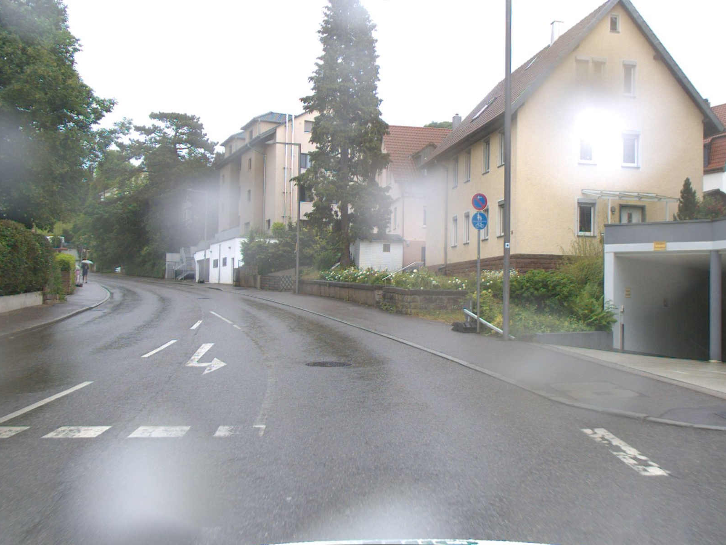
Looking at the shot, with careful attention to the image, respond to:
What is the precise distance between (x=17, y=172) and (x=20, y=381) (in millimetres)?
16974

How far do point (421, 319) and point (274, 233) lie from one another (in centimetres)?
4061

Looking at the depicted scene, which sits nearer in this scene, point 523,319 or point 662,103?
point 523,319

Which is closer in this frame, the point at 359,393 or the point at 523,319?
the point at 359,393

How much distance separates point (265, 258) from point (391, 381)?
134 feet

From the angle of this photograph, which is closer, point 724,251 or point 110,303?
point 724,251

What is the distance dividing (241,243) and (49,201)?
36.3 metres

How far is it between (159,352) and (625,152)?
79.5 feet

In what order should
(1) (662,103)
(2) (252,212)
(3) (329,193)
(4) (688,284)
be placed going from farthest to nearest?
(2) (252,212), (3) (329,193), (1) (662,103), (4) (688,284)

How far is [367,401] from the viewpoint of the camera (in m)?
8.88

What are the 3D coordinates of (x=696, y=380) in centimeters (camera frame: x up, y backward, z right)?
(-146, -1022, 470)

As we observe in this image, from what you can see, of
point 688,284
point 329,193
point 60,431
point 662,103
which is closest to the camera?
point 60,431

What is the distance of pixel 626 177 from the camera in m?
30.6

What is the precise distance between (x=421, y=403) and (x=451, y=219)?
29.9 metres

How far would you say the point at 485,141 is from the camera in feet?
110

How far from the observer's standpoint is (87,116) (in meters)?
27.7

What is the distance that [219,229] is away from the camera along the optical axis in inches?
3095

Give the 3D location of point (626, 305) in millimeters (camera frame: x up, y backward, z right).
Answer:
(-836, -19032, 6922)

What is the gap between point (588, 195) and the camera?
30.2m

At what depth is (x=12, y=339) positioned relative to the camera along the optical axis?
16.7 metres

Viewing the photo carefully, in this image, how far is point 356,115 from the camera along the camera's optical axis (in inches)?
1685

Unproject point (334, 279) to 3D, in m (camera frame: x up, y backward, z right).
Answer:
(-0.33, -36.96, -1.44)

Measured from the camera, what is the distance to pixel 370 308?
1156 inches
